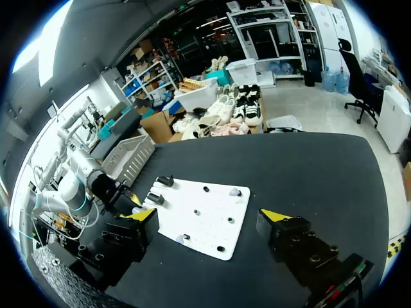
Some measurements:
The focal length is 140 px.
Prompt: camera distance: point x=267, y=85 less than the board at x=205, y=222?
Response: Nope.

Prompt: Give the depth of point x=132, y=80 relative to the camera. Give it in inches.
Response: 125 in.

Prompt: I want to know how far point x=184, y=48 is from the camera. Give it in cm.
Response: 271 cm.

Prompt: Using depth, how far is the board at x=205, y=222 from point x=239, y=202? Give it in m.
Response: 0.08 m.

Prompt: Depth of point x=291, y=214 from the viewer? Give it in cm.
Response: 21 cm.

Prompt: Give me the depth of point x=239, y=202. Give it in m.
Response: 0.26 m.

